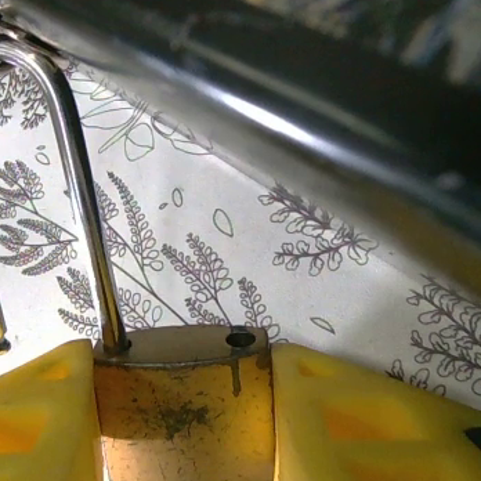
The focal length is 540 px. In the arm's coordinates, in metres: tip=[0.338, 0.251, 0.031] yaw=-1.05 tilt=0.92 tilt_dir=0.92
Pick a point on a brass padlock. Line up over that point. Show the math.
Brass padlock: pixel (181, 416)
Spot straight below the gripper: (185, 372)
Gap right in the image ≈ 0.003 m
Gap up in the image ≈ -0.006 m
Image right, in the arm's axes = (cos(yaw), sin(yaw)) = (cos(-1.05), sin(-1.05)) = (0.498, -0.867)
Image up, in the arm's axes = (-sin(yaw), cos(yaw)) = (0.867, 0.498)
Move = gap right × image right + gap up × image up = 0.003 × (0.498, -0.867) + (-0.006) × (0.867, 0.498) = (-0.004, -0.006) m
Goal = tip + move = (0.338, 0.251) + (-0.004, -0.006) = (0.334, 0.245) m
Length of the move = √((-0.004)² + (-0.006)²) = 0.007 m
Lined up to begin with (within 0.02 m)? 0.007 < 0.02, so yes
